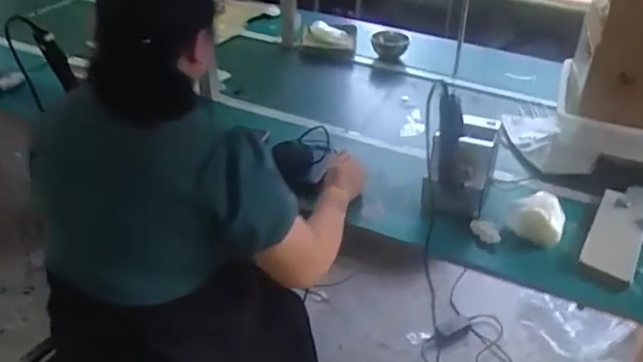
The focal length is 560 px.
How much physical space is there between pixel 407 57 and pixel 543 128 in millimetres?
586

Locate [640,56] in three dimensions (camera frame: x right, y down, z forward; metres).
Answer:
(0.697, -0.274, 1.177)

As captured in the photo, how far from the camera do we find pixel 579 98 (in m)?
1.324

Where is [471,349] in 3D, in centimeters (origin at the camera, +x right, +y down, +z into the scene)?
(50.2, 56.8, 184.4)

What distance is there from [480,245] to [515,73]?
958 millimetres

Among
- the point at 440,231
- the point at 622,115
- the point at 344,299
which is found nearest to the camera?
the point at 440,231

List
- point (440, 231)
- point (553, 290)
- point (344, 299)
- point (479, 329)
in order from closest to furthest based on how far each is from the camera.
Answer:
point (553, 290) → point (440, 231) → point (479, 329) → point (344, 299)

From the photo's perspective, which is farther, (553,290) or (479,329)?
(479,329)

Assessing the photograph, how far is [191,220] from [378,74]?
118.1 cm

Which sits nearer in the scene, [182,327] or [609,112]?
[182,327]

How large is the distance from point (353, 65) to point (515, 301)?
40.36 inches

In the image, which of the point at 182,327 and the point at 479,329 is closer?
the point at 182,327

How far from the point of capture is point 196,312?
40.34 inches

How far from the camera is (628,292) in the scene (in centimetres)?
100.1

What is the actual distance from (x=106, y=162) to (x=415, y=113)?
0.889 meters

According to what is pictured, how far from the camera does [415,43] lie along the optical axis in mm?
1908

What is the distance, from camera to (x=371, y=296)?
6.841 ft

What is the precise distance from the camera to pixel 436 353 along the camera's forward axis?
1.838 metres

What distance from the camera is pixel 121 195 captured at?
1.058 metres

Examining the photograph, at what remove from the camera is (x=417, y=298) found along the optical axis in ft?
6.752

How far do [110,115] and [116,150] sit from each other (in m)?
0.063

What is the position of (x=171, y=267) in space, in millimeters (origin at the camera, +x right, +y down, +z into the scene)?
(-270, 157, 1055)

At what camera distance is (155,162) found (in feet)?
3.280
